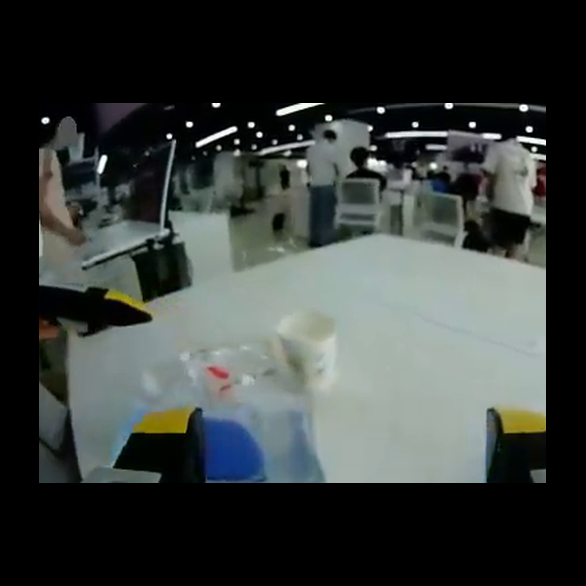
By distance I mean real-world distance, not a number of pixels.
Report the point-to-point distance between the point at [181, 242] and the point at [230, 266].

1.5 feet

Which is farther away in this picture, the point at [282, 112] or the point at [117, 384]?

the point at [282, 112]

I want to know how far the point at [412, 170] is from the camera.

10.2 feet

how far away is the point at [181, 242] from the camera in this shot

6.4 feet

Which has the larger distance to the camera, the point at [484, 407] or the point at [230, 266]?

the point at [230, 266]

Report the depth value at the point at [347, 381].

1.1 feet

